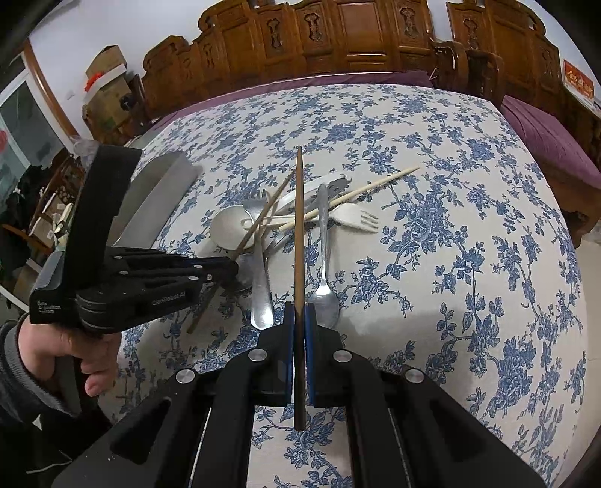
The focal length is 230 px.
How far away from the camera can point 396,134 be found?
303 millimetres

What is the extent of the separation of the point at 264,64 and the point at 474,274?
1.407 metres

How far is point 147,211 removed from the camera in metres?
0.283

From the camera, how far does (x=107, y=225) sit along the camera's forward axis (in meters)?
0.093

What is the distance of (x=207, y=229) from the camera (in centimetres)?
28.2

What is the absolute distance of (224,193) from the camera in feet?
1.037

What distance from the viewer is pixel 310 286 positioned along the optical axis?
0.205m

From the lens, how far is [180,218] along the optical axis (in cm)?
31.5

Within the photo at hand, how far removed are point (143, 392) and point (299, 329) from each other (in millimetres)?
217

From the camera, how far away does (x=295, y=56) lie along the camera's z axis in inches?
35.34

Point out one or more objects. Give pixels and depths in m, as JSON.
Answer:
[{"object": "blue floral tablecloth", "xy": [470, 244], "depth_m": 0.182}, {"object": "white plastic fork", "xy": [355, 218], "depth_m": 0.213}, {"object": "pale chopstick", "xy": [361, 190], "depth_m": 0.243}]

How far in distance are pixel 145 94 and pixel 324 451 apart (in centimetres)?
236.1

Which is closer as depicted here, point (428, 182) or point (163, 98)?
point (428, 182)

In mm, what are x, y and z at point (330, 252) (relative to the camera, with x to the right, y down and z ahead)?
(30, 0, 218)

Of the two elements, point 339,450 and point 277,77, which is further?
point 277,77

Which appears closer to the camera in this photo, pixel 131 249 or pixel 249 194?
pixel 131 249

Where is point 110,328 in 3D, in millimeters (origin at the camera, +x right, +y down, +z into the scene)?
(-105, 42, 92)

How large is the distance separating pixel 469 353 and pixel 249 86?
4.925 ft
